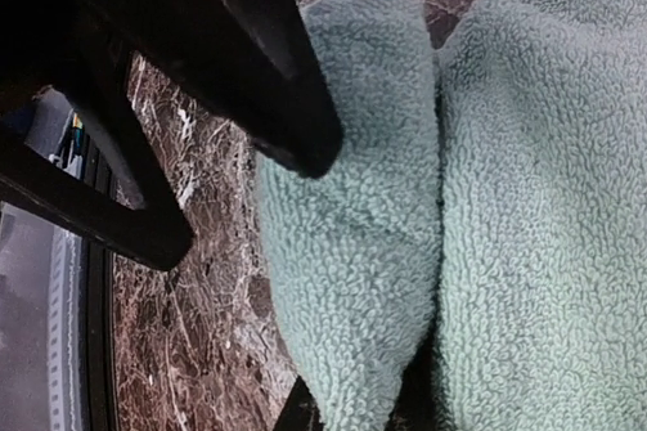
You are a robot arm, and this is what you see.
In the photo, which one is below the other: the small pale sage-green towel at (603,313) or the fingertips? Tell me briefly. In the photo, the fingertips are below the small pale sage-green towel at (603,313).
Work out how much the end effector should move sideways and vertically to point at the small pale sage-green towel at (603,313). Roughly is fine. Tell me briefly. Adjust 5cm right and 3cm up.
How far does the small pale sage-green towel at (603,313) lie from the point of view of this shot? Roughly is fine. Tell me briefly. The camera is 7cm from the small pale sage-green towel at (603,313).
